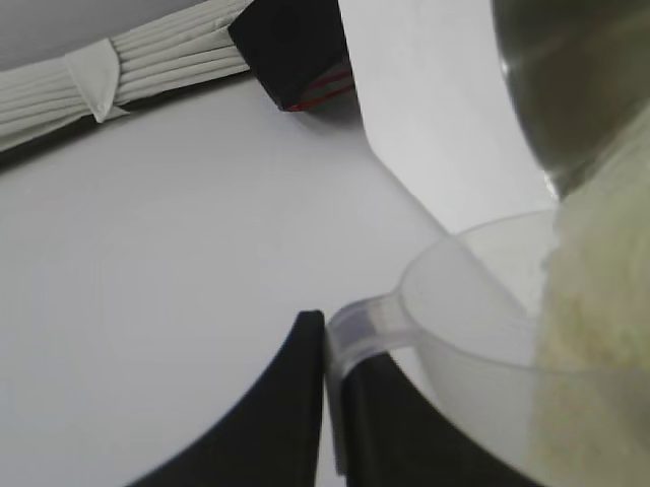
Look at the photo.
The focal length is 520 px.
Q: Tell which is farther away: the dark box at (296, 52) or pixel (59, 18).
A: pixel (59, 18)
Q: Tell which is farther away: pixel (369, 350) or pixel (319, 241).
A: pixel (319, 241)
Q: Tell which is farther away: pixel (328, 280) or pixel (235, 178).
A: pixel (235, 178)
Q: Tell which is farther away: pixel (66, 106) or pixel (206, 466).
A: pixel (66, 106)
